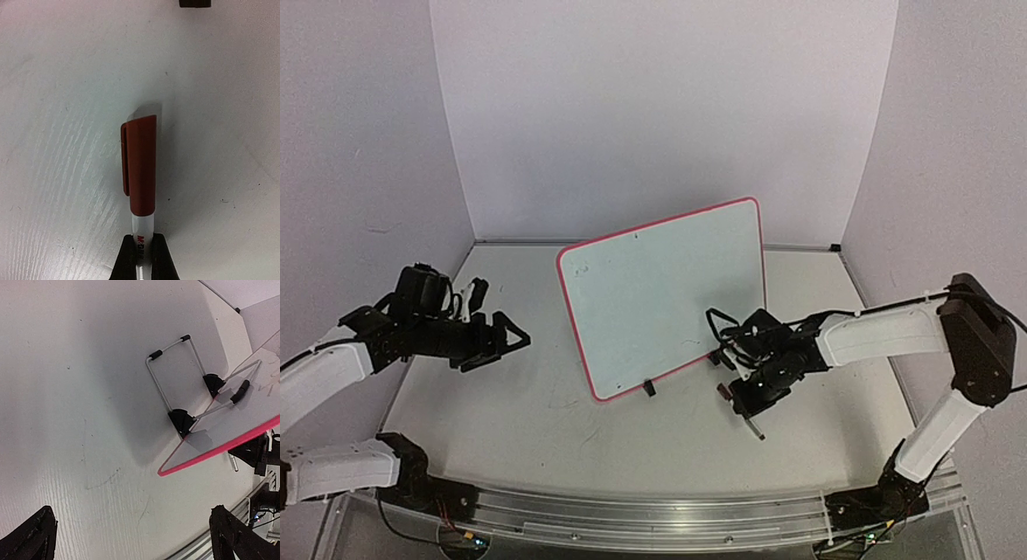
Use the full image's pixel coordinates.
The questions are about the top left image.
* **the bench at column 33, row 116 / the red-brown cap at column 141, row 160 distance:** 66 millimeters
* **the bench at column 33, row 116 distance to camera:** 99 millimeters
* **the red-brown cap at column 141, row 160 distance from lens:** 81 millimeters
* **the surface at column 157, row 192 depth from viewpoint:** 96 millimeters
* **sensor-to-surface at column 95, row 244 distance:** 109 millimeters
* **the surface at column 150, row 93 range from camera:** 89 millimeters
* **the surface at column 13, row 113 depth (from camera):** 101 millimeters
